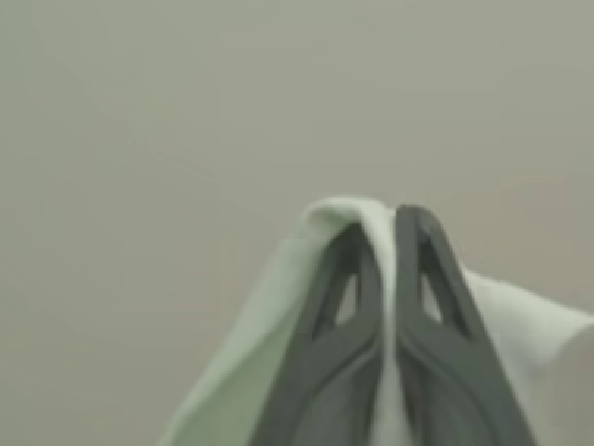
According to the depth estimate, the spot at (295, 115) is 40 cm from the camera.
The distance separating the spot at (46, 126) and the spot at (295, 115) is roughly 13 cm.
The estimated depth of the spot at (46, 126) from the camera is 40 cm.
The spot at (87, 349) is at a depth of 42 cm.
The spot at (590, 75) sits 41 cm from the camera.
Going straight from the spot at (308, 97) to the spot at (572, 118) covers 16 cm.
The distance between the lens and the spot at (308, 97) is 40 cm.
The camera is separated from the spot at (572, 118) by 41 cm.
